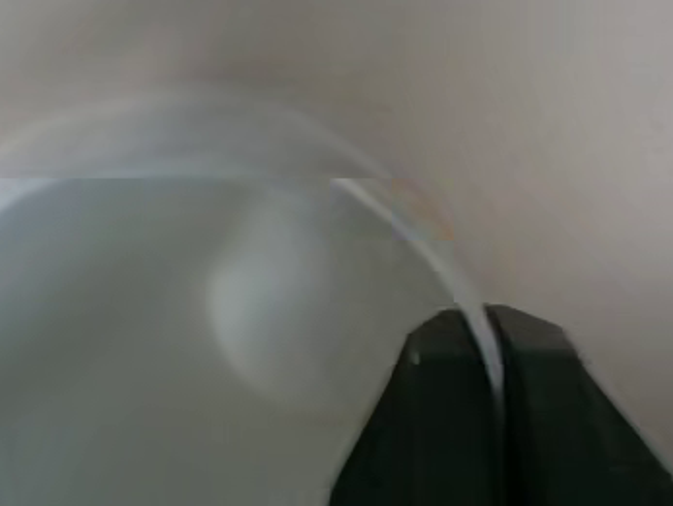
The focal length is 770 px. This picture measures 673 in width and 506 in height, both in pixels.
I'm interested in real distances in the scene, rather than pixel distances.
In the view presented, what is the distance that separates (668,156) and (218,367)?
3.93 inches

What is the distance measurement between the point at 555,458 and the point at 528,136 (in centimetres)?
10.9

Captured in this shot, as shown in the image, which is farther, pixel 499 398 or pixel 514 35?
pixel 514 35

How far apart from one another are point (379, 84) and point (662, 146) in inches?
2.44

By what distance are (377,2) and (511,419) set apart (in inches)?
4.86

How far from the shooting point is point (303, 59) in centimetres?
17.8

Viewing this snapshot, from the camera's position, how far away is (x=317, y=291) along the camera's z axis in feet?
0.494

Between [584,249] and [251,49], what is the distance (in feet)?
0.292

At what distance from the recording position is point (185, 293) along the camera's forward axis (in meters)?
0.149

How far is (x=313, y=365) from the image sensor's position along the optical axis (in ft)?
0.500

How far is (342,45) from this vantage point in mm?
174

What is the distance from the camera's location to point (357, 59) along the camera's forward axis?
0.568ft

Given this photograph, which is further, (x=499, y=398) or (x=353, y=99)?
(x=353, y=99)

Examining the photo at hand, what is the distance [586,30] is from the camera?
156mm

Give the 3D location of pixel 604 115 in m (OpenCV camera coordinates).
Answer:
(0.055, -0.028, 0.155)

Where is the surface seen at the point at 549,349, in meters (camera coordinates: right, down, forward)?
(0.021, 0.010, 0.075)

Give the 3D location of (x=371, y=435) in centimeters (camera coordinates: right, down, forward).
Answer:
(0.3, 1.7, 7.0)

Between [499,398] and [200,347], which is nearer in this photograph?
[499,398]

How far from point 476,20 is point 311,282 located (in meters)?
0.067

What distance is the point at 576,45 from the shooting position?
6.17 inches

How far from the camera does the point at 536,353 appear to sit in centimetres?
7.4
